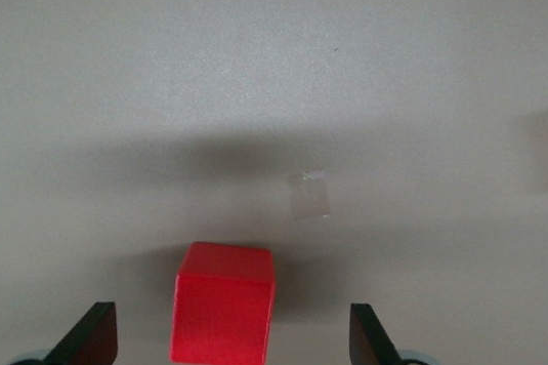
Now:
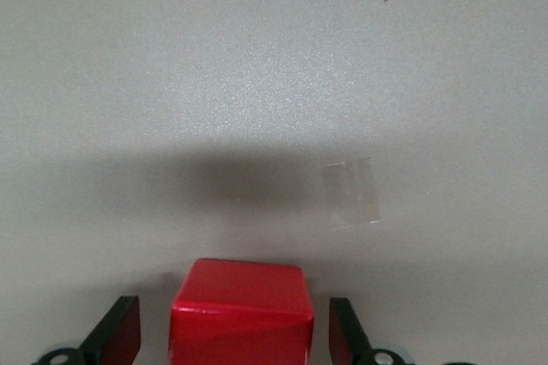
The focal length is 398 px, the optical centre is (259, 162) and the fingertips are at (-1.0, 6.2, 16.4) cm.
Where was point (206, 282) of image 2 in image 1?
[200, 259]
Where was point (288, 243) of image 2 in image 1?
[260, 232]
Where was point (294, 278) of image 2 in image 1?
[264, 257]
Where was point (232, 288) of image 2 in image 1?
[219, 264]
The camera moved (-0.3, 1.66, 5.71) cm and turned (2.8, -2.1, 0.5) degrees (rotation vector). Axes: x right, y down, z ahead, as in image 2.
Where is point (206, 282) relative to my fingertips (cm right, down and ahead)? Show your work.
Match in image 1: (200, 259)
Lens distortion: small
Corrected for the turn = (200, 259) rotated by (-2.8, 2.1, -0.5) degrees = (215, 280)
Disparity in x = 215 - 206 = 9 px, too small to triangulate
Depth by eye ~ 15.5 cm
Right of the camera = (x - centre x) * depth / focal length = (206 - 259) * 15.5 / 398 = -2.1 cm
Down from the camera = (y - centre y) * depth / focal length = (282 - 162) * 15.5 / 398 = 4.7 cm
From the fingertips = (right, down, depth) - fingertips = (-2.1, 4.7, 15.5) - (-1.0, 6.2, 16.4) = (-1.1, -1.5, -0.9) cm
If I closed now, would that point be between the fingertips? maybe
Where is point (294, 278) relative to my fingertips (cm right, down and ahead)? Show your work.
Match in image 1: (264, 257)
Lens distortion: small
Corrected for the turn = (264, 257) rotated by (-2.8, 2.1, -0.5) degrees = (280, 278)
Disparity in x = 280 - 294 = -14 px
Pixels from centre = 280 - 259 = 21 px
Depth = (focal length * move right - pixels from centre * move ahead) / disparity = (398 * (-0.3) - 21 * 5.71) / (-14) = (-119.4 - 119.91) / (-14) = -239.31 / (-14) = 17.1 cm
Right of the camera = (x - centre x) * depth / focal length = (294 - 259) * 17.1 / 398 = 1.5 cm
Down from the camera = (y - centre y) * depth / focal length = (278 - 162) * 17.1 / 398 = 5.0 cm
From the fingertips = (right, down, depth) - fingertips = (1.5, 5.0, 17.1) - (-1.0, 6.2, 16.4) = (2.5, -1.2, 0.7) cm
If I closed now, would that point be between the fingertips? maybe
